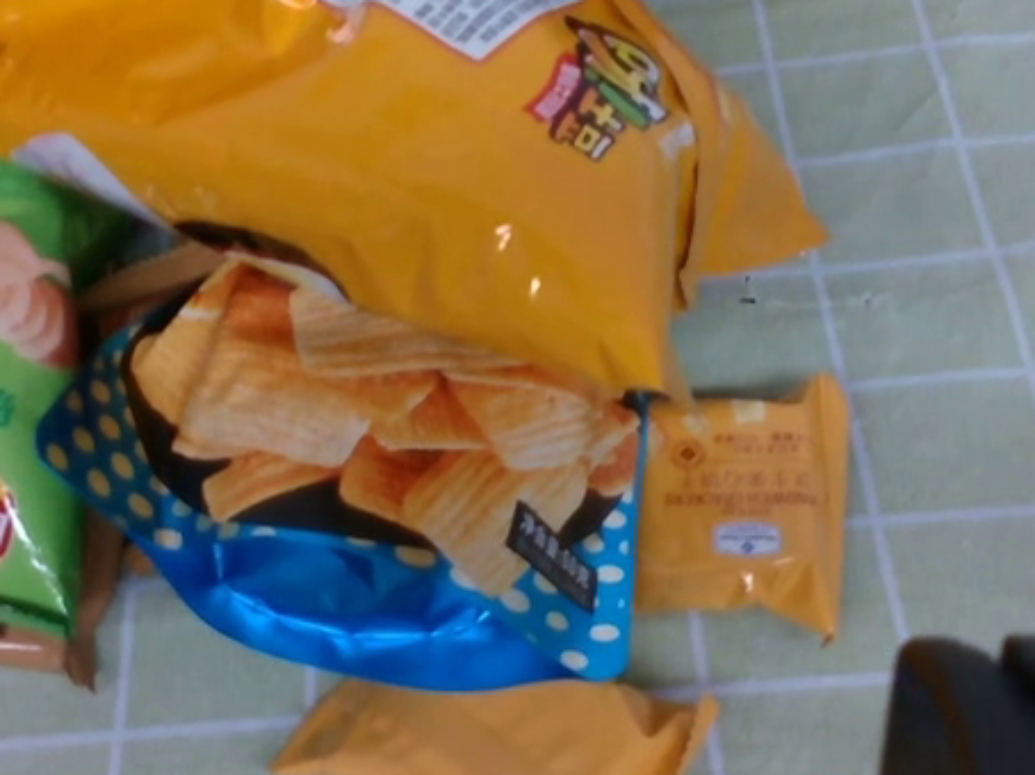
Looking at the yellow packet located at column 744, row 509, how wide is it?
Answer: Just about 2 in.
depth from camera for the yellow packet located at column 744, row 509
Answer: Roughly 13 in.
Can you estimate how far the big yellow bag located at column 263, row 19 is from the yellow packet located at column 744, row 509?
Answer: Around 6 in, point to point.
